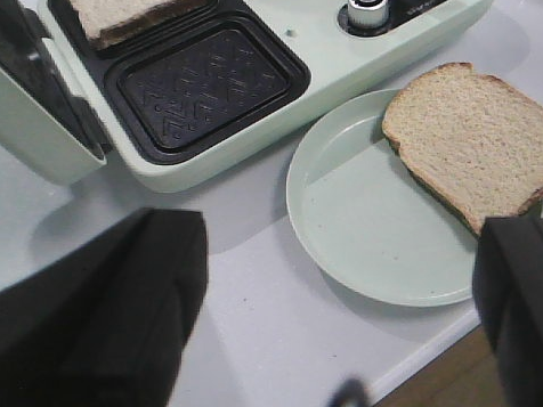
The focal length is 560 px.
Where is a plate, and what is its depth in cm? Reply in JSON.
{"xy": [366, 222], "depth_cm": 40.8}
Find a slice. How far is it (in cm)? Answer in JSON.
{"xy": [488, 151], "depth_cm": 41.9}
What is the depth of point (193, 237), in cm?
10.2
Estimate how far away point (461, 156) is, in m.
0.428
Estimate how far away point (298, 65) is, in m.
0.435
